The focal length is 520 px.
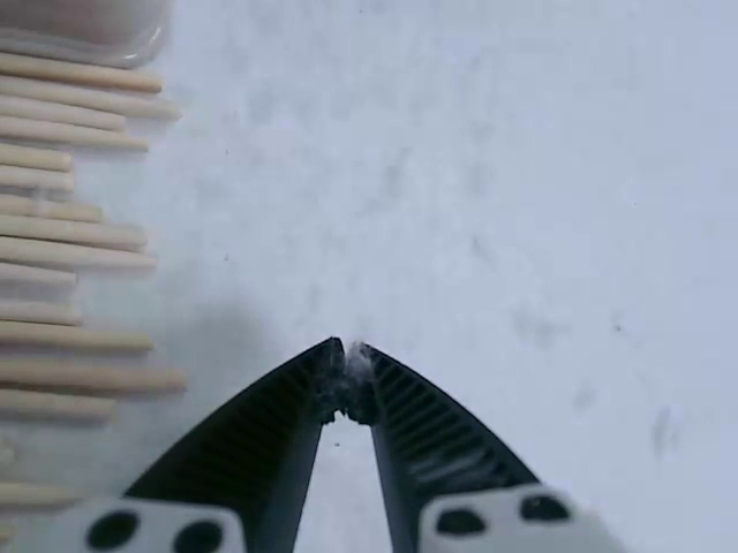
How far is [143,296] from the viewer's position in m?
0.15

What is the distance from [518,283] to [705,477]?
97mm

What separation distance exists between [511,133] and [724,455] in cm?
14.2

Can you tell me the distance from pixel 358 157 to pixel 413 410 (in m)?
0.10

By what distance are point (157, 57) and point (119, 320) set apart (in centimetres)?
8.2

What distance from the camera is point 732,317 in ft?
0.68

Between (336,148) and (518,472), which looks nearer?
(518,472)

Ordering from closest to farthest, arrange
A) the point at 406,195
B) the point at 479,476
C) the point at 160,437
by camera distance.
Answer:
the point at 479,476, the point at 160,437, the point at 406,195

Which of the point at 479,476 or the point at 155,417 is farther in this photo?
the point at 155,417

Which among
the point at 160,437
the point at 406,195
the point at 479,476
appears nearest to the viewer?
the point at 479,476

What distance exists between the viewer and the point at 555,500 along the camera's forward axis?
0.256 feet

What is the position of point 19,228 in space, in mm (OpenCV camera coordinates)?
(-91, -10, 139)

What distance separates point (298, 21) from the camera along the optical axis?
0.594 feet

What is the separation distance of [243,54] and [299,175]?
1.75 inches

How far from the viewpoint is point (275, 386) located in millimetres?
112

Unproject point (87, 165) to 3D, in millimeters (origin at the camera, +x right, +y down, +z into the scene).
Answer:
(-78, -29, 149)

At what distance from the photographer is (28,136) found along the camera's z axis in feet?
0.48

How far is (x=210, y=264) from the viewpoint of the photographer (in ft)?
0.51

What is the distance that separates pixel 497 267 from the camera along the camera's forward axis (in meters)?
0.18

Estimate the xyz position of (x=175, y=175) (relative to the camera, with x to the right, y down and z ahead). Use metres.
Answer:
(-0.056, -0.028, 0.157)

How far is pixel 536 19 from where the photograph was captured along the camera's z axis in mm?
215

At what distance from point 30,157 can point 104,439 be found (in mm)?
79
